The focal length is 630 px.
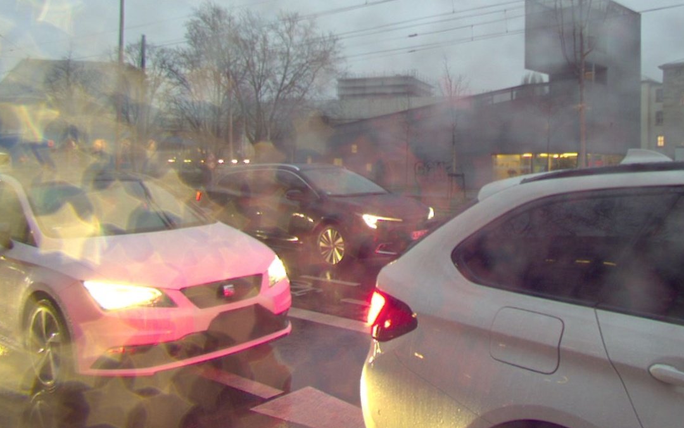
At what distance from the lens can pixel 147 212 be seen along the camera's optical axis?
21.2 ft

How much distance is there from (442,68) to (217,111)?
44868mm

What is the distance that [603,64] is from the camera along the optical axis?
42.1m

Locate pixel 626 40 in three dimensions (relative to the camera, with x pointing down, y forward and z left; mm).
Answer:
(-12488, 44529, -21178)

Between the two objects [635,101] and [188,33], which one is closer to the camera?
[635,101]

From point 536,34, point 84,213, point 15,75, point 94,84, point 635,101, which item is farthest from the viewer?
point 94,84

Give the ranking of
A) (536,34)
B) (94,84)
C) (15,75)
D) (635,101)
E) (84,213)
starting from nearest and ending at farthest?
(84,213) → (15,75) → (536,34) → (635,101) → (94,84)

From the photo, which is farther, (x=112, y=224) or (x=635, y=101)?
(x=635, y=101)

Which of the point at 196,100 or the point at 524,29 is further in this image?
the point at 196,100

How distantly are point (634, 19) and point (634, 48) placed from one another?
2.16m

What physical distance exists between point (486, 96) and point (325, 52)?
34778 mm

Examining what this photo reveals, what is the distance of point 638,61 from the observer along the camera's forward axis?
46.3m

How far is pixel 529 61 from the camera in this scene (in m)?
43.4

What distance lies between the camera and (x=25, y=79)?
3739 cm

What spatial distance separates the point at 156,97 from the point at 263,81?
11742 mm

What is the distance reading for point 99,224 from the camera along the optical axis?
20.2ft

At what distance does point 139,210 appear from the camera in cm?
648

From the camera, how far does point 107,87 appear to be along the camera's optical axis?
235ft

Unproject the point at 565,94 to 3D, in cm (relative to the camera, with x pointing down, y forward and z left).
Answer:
(-783, 4127, -1523)

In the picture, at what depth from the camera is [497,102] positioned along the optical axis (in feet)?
149

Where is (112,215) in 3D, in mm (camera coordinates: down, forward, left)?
(4, 6209, 2143)

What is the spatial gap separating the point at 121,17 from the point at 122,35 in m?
0.56

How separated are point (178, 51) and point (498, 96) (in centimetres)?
3354
